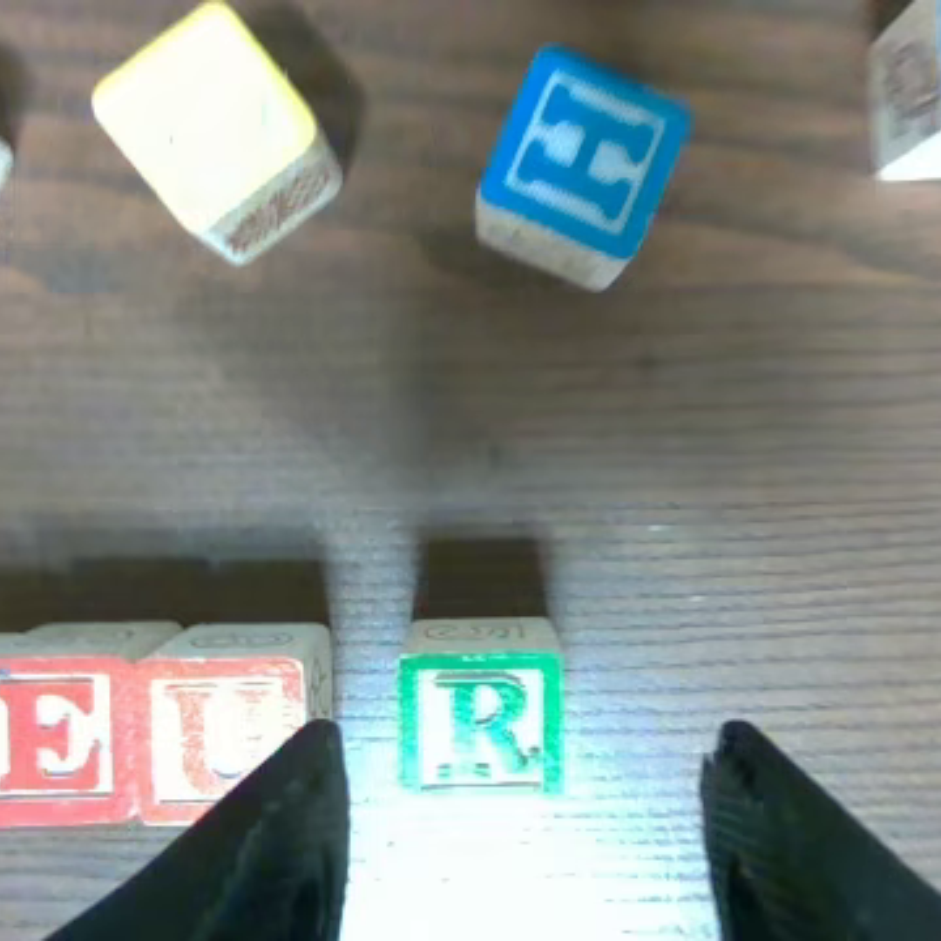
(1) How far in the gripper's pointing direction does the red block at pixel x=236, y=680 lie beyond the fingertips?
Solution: About 48 mm
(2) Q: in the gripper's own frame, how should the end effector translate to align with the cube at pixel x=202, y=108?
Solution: 54 mm left; 64 mm up
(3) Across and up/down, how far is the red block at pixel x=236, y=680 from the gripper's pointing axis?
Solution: 49 mm left; 28 mm down
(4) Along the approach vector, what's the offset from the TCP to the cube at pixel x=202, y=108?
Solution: About 89 mm
